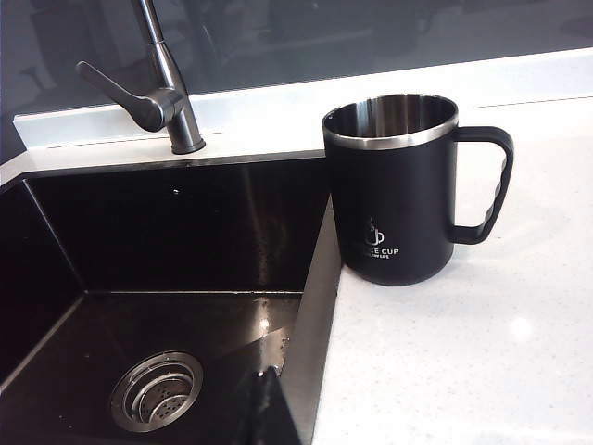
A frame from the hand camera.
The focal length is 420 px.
Query: Say how far the mug seen at (393,195) is from the steel drain strainer seen at (156,389). (Unit: centimetres)
Result: About 34.8 centimeters
Query: open gripper how much for the mug? (Unit: centimetres)
Result: About 11.1 centimeters
Query: Which one's further back, the steel drain strainer or the mug?
Result: The steel drain strainer
